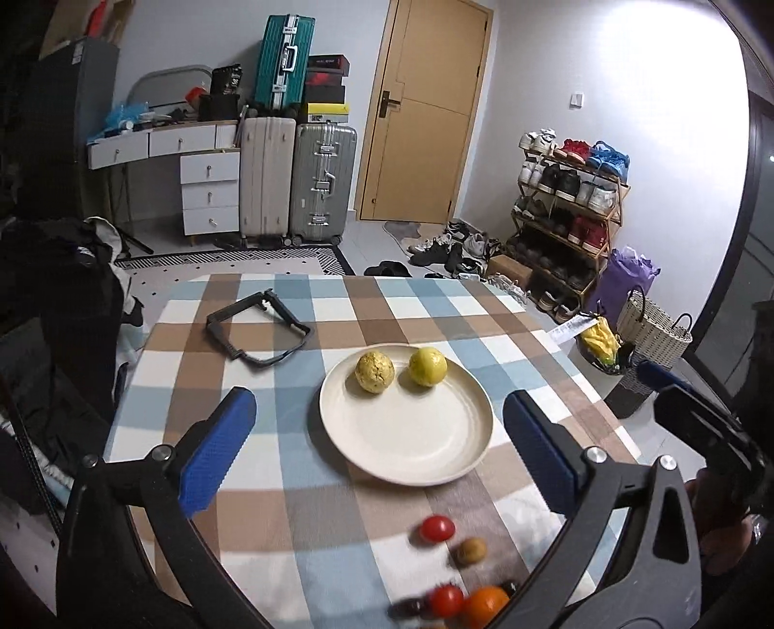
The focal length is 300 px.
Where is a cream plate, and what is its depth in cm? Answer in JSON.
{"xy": [416, 445], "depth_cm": 29.7}
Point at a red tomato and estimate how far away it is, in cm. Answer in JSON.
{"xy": [437, 529], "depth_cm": 19.6}
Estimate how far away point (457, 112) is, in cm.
213.0
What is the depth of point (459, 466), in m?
0.268
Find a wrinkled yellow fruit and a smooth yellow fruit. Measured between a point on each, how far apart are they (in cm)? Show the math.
Wrinkled yellow fruit: pixel (374, 371), depth: about 32.7 cm
Smooth yellow fruit: pixel (427, 366), depth: about 34.8 cm
Difference in the image plane: about 6.3 cm
Depth difference = 34.8 - 32.7 = 2.1 cm
Distance = sqrt(difference in the image plane^2 + depth difference^2) = sqrt(6.3^2 + 2.1^2) = 6.6 cm
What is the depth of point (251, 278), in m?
0.531
